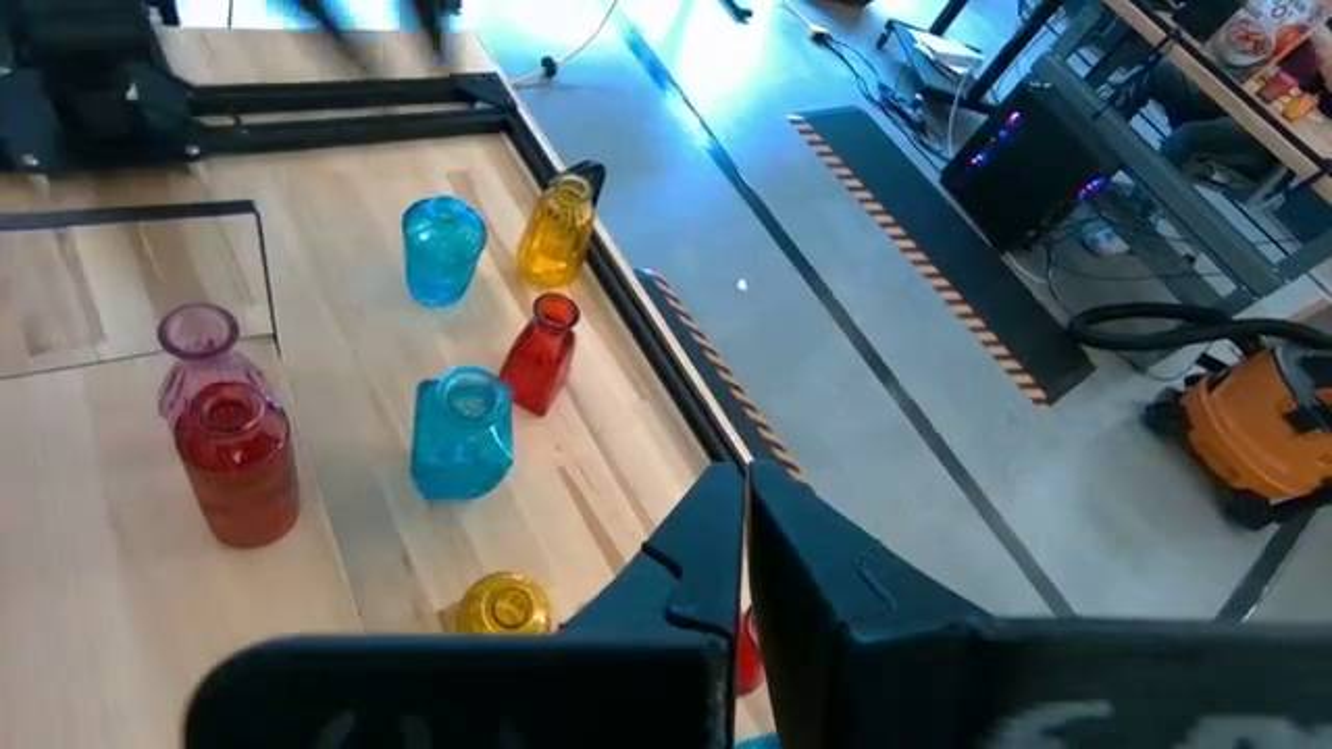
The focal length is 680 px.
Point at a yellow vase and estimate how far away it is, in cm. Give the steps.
Position in the image: (552, 246)
Opposite edges: (540, 286), (577, 175)
Size in the image = sqrt((577 - 540)^2 + (286 - 175)^2) = 117 px
Actual size: about 11.7 cm
Distance from the camera = focal length * actual size / size in the image = 680 * 11.7 / 117 = 68.0 cm
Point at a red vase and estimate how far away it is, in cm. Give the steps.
Position in the image: (533, 373)
Opposite edges: (516, 338), (570, 365)
Size in the image = sqrt((570 - 516)^2 + (365 - 338)^2) = 60 px
Actual size: about 4.9 cm
Distance from the camera = focal length * actual size / size in the image = 680 * 4.9 / 60 = 55.5 cm
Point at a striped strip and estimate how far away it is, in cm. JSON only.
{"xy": [908, 248], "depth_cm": 254.2}
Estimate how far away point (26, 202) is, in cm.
52.7
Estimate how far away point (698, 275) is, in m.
2.042
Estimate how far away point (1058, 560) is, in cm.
196.1
